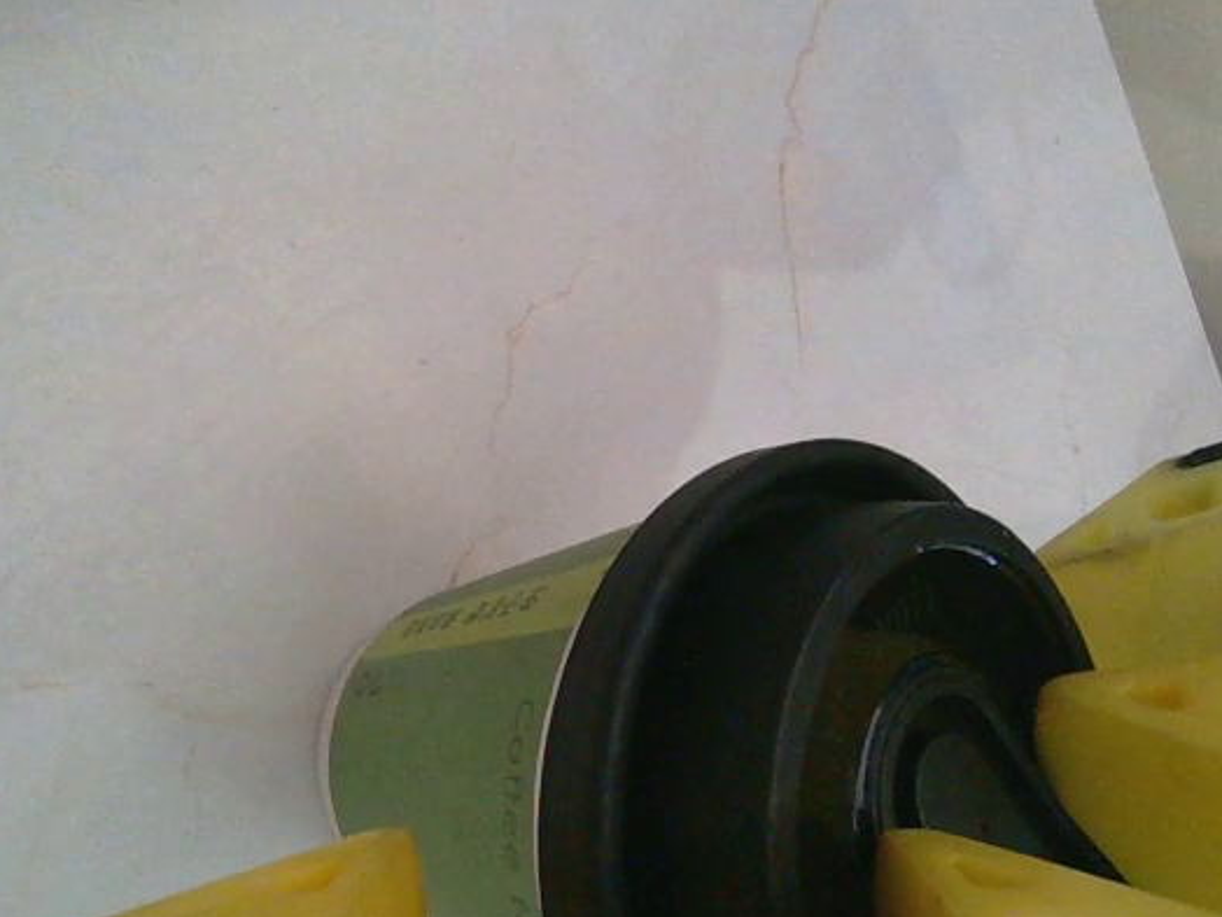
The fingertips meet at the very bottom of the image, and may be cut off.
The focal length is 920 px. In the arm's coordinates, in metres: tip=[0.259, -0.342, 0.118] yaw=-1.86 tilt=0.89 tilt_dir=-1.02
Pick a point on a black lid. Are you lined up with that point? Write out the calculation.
Black lid: pixel (815, 677)
Spot straight below the gripper: (643, 876)
Offset right in the picture ≈ 0.004 m
Offset up in the picture ≈ 0.020 m
Picture right, in the arm's axes = (cos(yaw), sin(yaw)) = (cos(-1.86), sin(-1.86)) = (-0.285, -0.958)
Picture up, in the arm's axes = (-sin(yaw), cos(yaw)) = (0.958, -0.285)
Move = offset right · picture right + offset up · picture up = 0.004 · (-0.285, -0.958) + 0.020 · (0.958, -0.285) = (0.018, -0.010) m
New position = tip + move = (0.259, -0.342) + (0.018, -0.010) = (0.277, -0.352) m
Distance to move = √(0.018² + (-0.010)²) = 0.021 m
Lined up (within 0.02 m)? 0.021 ≥ 0.02, so no
